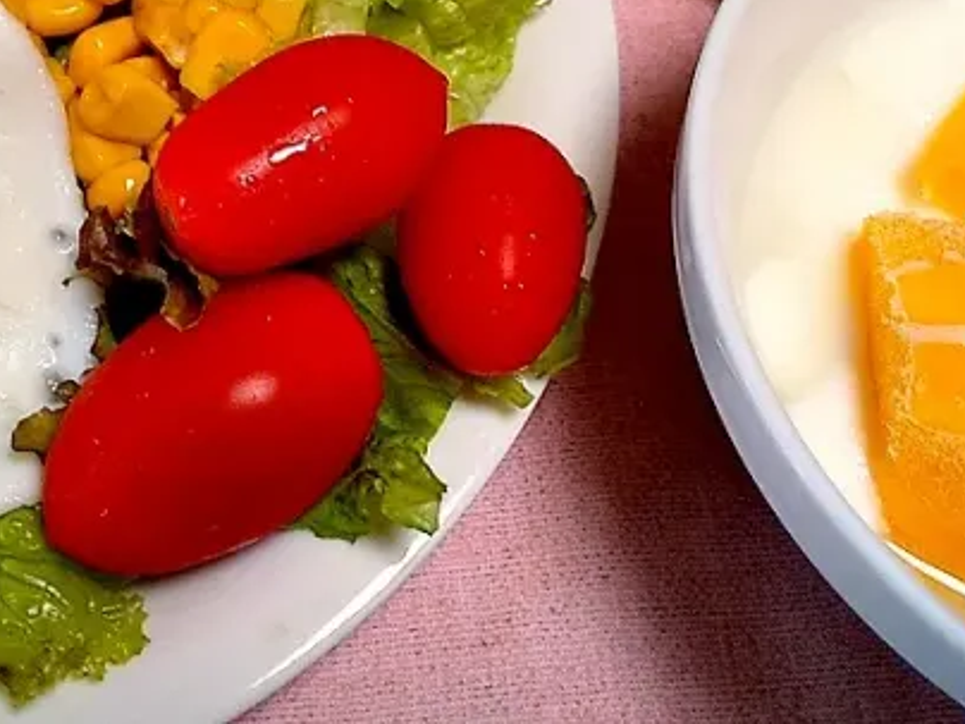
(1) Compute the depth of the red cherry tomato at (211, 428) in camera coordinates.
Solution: 8.1 inches.
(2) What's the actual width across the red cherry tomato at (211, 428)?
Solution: 0.9 inches.
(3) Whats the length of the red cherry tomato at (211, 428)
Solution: 1.4 inches.
